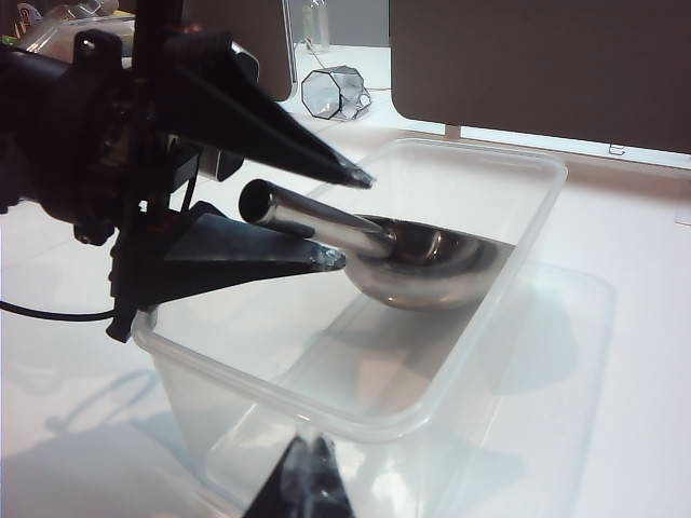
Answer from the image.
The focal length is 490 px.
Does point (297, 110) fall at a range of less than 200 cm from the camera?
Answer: Yes.
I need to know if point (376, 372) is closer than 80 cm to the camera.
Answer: Yes.
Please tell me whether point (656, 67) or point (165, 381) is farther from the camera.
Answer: Point (656, 67).
